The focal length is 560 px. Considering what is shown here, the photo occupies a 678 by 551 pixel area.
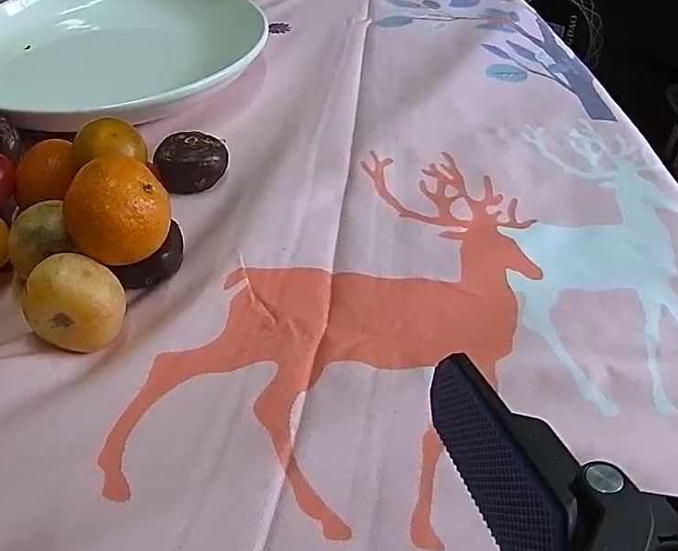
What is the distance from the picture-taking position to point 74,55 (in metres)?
0.389

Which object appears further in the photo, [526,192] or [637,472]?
[526,192]

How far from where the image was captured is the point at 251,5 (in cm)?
41.6

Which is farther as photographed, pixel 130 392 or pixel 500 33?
pixel 500 33

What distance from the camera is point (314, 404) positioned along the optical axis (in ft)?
0.706

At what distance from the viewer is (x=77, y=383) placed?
8.02 inches

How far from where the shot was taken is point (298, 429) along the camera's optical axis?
0.206 m

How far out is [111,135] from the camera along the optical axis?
0.240 m

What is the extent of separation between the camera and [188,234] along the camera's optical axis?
0.908 ft

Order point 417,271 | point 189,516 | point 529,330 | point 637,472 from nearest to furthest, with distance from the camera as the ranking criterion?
1. point 189,516
2. point 637,472
3. point 529,330
4. point 417,271

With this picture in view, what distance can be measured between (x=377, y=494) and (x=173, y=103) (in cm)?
24.7

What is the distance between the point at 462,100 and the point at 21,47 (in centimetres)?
36.4

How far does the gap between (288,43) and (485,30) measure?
0.624 feet

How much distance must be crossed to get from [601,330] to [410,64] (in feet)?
0.881

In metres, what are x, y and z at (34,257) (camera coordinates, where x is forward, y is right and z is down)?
(0.217, -0.131, -0.005)

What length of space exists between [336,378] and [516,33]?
0.417m

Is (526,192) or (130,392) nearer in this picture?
(130,392)

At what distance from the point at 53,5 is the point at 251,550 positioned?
0.477m

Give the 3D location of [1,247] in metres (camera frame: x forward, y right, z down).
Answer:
(0.222, -0.152, -0.010)

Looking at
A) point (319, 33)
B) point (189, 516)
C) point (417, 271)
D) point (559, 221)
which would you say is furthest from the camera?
point (319, 33)

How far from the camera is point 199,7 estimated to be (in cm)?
43.9

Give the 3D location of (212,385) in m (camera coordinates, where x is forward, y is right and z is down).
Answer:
(0.215, -0.048, 0.044)

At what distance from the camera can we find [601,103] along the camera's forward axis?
415mm
